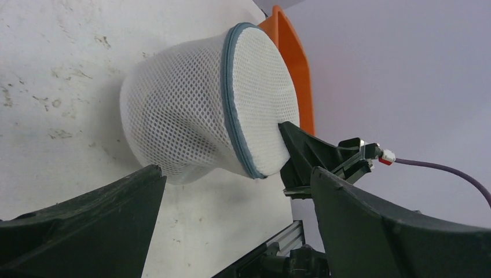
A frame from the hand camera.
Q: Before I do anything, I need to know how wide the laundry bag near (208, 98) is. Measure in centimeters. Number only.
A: 13.3
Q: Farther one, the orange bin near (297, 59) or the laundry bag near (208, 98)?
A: orange bin
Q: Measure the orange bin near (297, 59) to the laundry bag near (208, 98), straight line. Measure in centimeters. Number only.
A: 68.1
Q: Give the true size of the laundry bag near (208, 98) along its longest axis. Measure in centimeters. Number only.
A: 20.6
